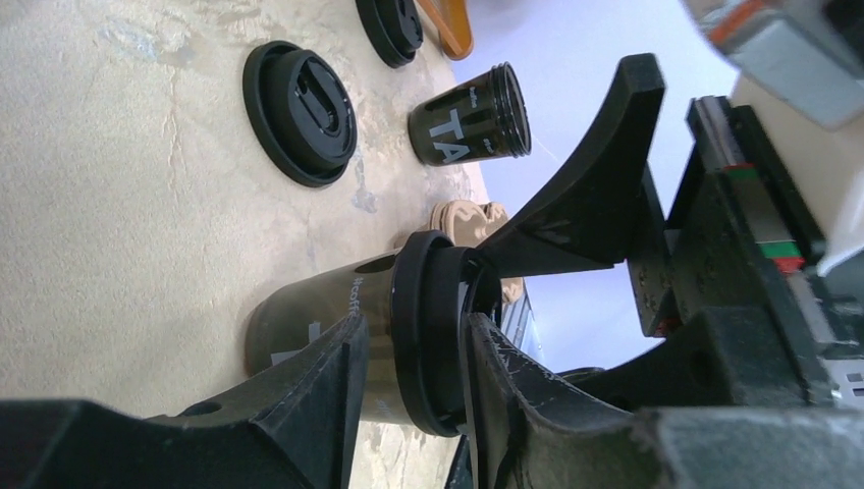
### Is the black cup at 466,124 leftwards compared to the claw? Reply YES or NO.
NO.

### Is the black lid at 295,94 leftwards compared to the claw? Reply YES or NO.
YES.

### how far do I still have to push forward to be even with the black cup at 466,124
Report lengths in centimeters.
For the fingertips to be even with the black cup at 466,124, the arm must advance 27.2 cm.

### Along the approach direction, how far must the gripper still advance to reach the black lid at 295,94 in centimeters?
Measured along the approach axis, the fingertips are short of the black lid at 295,94 by 14.6 cm.

